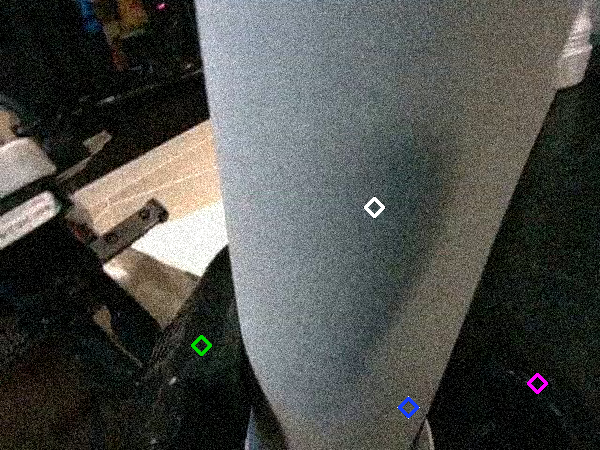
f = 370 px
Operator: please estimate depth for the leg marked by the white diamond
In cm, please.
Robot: 4.9 cm.
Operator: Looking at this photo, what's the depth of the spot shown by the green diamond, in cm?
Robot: 6.6 cm.
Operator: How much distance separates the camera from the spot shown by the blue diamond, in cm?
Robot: 7.5 cm.
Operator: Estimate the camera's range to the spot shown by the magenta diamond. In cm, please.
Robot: 6.1 cm.
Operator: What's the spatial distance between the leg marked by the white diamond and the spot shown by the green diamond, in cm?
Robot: 4.0 cm.
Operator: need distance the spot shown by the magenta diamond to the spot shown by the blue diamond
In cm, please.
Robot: 2.5 cm.
